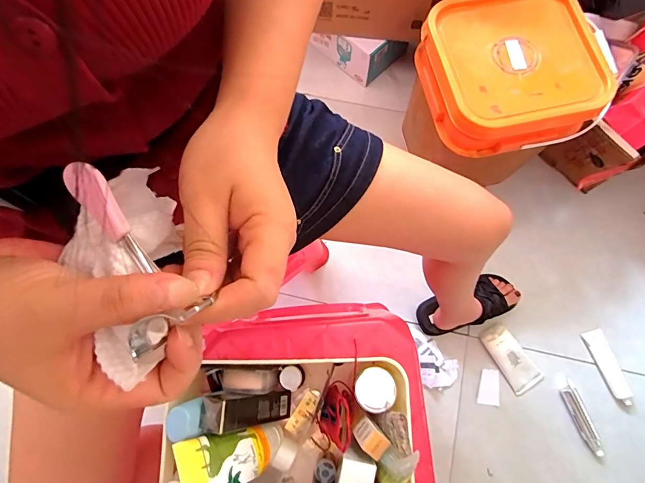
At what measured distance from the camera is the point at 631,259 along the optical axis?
0.97 m

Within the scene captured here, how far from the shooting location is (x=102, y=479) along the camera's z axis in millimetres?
427

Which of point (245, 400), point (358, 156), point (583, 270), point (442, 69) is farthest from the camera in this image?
point (583, 270)

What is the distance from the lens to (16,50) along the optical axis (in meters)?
0.14

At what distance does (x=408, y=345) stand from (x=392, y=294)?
1.559 ft

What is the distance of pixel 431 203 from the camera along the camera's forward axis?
463mm

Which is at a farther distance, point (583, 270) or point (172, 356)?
point (583, 270)

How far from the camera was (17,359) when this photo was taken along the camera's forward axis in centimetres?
14.8

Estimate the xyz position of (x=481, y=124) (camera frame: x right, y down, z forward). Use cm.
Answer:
(28.4, -20.9, 65.2)

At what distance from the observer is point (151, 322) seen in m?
0.16

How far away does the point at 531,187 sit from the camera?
1.01m

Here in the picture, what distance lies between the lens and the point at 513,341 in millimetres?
893

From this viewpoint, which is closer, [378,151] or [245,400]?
[245,400]

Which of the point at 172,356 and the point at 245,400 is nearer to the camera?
the point at 172,356

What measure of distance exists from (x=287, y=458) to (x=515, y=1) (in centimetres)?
90.1

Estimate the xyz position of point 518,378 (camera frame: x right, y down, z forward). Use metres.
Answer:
(0.473, 0.333, 0.885)

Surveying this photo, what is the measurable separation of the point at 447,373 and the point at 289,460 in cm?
59.6

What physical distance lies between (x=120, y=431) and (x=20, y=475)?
0.10 meters

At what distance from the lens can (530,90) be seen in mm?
687

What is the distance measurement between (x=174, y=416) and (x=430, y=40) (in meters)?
0.76

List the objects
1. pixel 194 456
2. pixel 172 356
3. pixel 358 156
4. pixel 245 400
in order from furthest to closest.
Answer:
pixel 358 156, pixel 245 400, pixel 194 456, pixel 172 356

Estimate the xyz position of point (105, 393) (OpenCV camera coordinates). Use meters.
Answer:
(-0.100, 0.070, 0.166)

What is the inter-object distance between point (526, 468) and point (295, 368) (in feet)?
2.57
